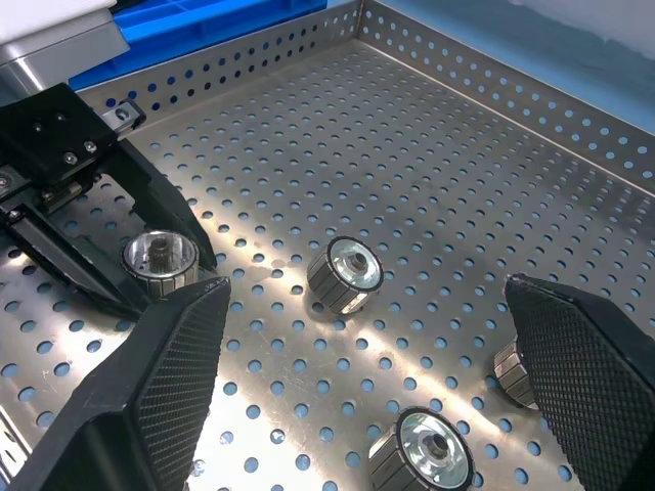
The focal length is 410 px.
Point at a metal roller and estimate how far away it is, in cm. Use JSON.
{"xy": [344, 275], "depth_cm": 21.5}
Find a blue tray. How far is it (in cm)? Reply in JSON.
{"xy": [162, 30], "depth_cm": 29.7}
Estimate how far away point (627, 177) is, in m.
0.41
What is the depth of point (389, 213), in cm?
31.0
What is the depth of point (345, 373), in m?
0.22
